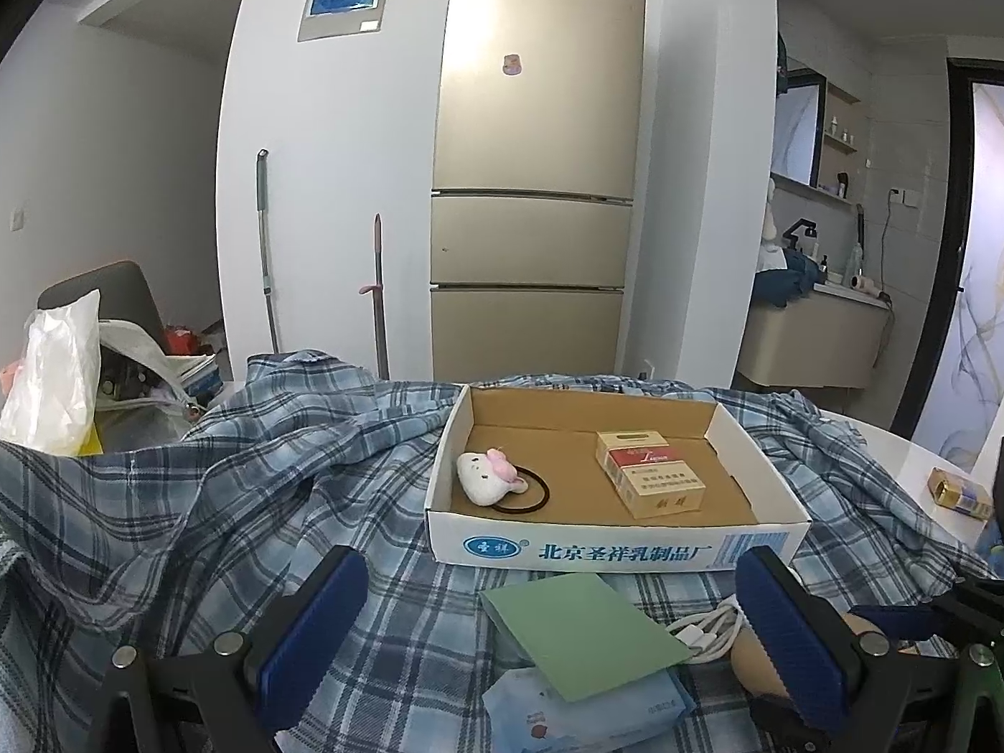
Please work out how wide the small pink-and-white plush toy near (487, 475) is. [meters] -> 0.038 meters.
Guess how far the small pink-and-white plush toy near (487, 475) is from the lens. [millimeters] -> 295 millimeters.
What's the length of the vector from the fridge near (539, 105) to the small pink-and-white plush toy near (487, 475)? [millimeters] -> 1022 millimeters.
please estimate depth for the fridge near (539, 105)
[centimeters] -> 90.0 centimeters.
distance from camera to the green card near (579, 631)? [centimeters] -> 19.4 centimeters.
